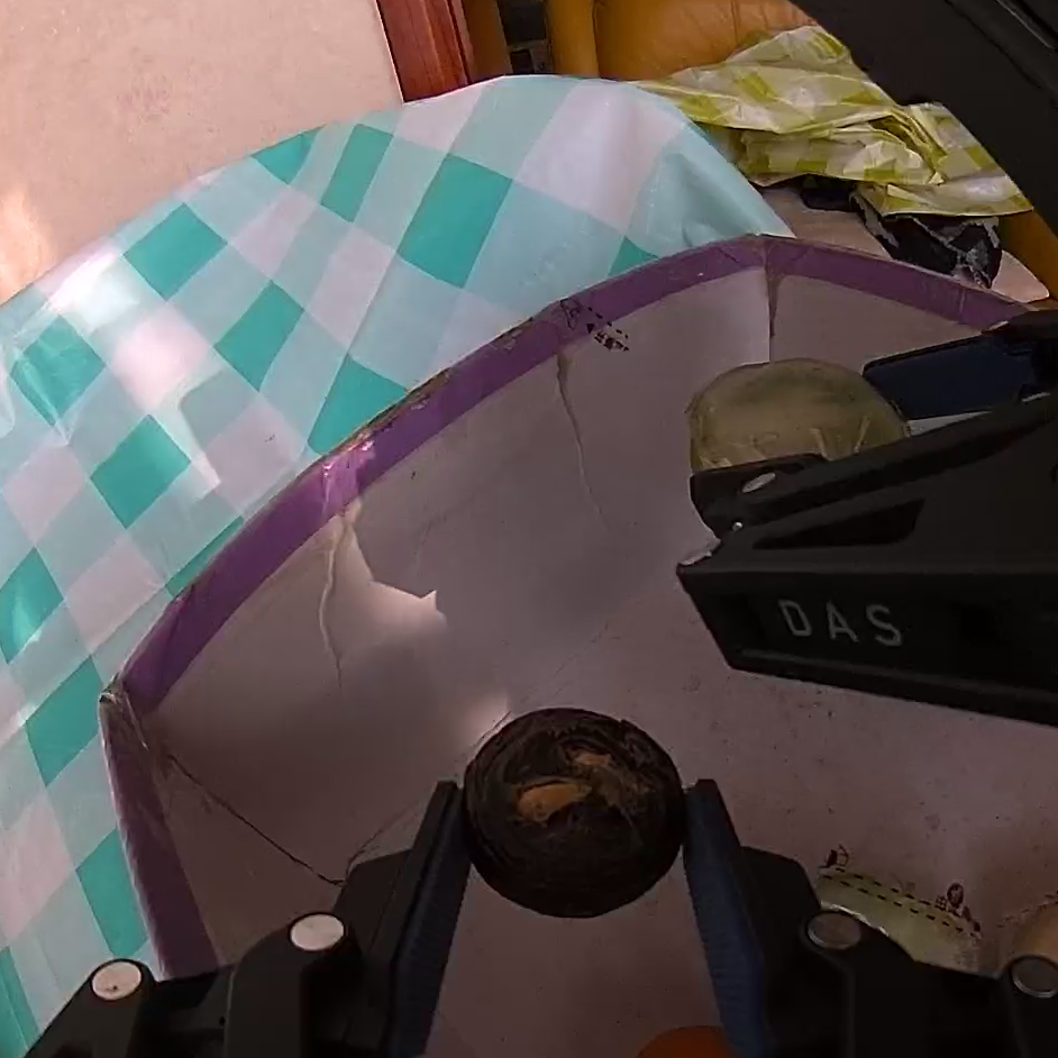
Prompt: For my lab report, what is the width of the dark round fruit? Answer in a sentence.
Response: I'd put it at 1.4 inches.

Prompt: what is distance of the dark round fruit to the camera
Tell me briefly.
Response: Close to 4.2 inches.

